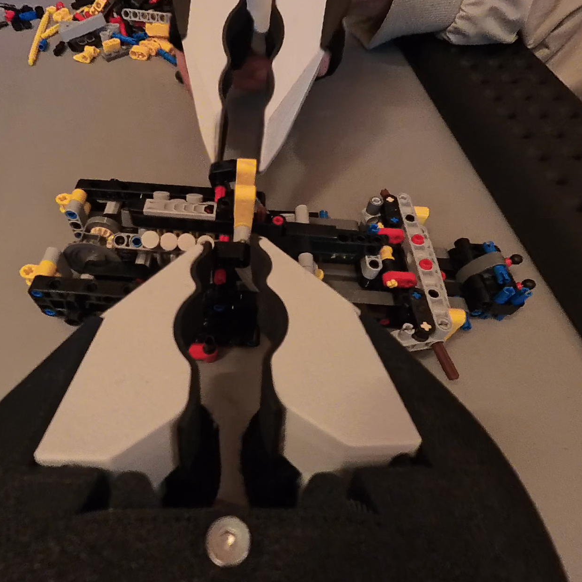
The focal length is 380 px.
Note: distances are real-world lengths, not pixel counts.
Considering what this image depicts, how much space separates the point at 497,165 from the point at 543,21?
167mm

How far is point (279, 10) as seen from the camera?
17.9 cm

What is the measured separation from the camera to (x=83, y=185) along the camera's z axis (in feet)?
0.598

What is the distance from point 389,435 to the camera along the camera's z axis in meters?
0.072

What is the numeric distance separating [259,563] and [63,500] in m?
0.031

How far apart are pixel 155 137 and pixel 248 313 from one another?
0.163 meters

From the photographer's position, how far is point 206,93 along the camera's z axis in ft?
0.574

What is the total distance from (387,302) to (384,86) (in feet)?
0.729

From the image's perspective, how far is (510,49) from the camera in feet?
1.111

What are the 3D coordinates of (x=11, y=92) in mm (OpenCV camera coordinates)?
(-210, -149, 248)

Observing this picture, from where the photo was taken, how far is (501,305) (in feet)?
0.660

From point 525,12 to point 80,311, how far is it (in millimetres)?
384

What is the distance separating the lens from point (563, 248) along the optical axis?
231 millimetres

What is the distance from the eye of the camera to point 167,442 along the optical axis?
0.066m

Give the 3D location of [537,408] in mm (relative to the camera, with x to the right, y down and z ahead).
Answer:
(109, 53, 193)

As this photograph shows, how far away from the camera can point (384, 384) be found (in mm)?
81

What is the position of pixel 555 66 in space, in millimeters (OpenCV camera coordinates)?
(219, -193, 353)
